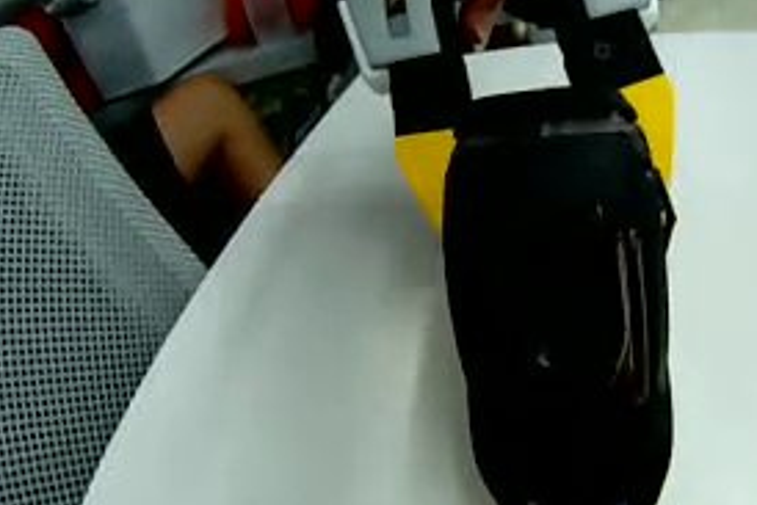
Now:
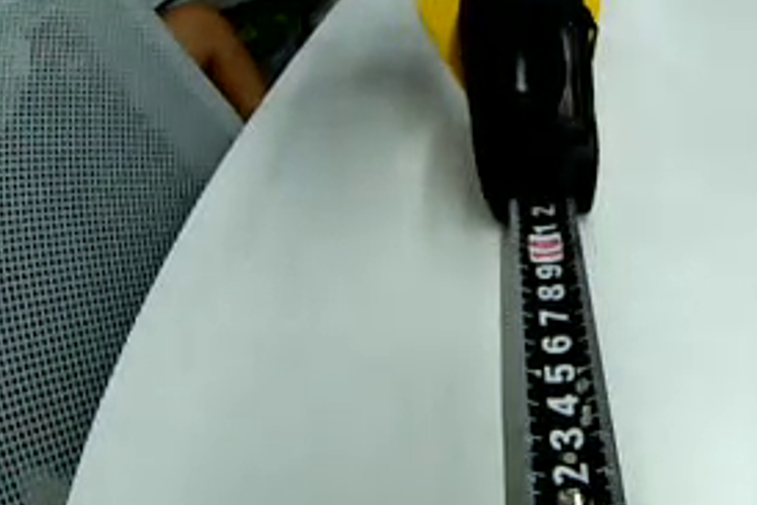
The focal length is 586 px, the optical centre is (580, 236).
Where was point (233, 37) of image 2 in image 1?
[250, 112]
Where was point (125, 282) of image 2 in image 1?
[58, 474]
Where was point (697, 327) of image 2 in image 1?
out of view
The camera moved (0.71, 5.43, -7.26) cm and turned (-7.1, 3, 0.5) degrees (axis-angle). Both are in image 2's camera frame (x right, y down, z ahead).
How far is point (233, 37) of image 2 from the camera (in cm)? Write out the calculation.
In image 1: (250, 112)
Lens distortion: too large to triangulate
Depth by eye ~ 98.1 cm
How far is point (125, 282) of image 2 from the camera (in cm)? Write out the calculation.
In image 1: (58, 474)
Lens distortion: too large to triangulate
Depth by eye ~ 21.6 cm
